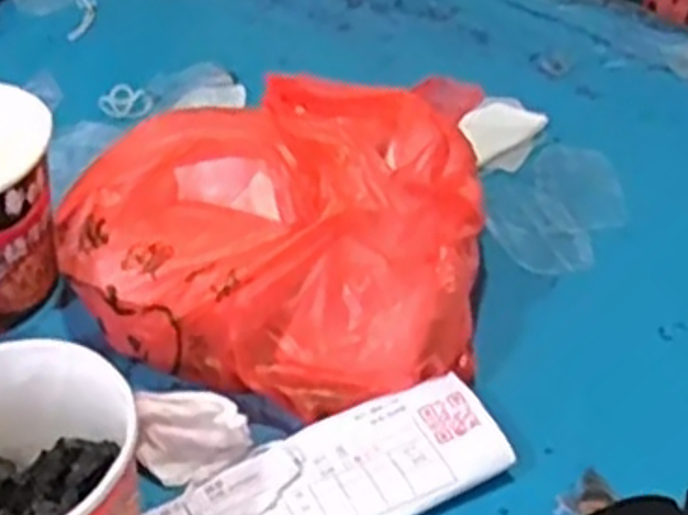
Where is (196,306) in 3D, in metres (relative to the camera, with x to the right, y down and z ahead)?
(-0.076, 0.025, 0.576)

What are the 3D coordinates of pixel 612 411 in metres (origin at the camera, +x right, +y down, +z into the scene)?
(0.139, 0.080, 0.584)

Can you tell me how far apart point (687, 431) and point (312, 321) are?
7.72 inches

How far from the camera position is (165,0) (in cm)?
99.4

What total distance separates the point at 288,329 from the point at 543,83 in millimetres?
370

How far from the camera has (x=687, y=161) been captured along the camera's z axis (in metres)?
0.75

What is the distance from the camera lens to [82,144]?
0.81 meters

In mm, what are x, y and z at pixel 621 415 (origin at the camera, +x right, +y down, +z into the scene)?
(143, 81, 581)

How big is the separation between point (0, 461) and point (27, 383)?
0.04 m

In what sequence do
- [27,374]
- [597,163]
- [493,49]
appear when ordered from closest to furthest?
[27,374] → [597,163] → [493,49]

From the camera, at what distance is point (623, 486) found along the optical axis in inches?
21.42

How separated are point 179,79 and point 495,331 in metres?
0.35

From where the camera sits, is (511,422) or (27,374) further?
(511,422)

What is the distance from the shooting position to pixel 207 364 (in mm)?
595

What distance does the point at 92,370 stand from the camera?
514mm

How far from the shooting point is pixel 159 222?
23.80 inches

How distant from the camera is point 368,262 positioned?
1.884 feet

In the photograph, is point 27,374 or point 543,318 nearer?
point 27,374

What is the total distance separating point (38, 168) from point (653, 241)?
0.37 m

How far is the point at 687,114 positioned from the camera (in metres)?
0.81

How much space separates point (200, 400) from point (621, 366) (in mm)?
228

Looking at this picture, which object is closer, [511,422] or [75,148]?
[511,422]

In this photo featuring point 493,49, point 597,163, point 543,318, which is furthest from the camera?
point 493,49
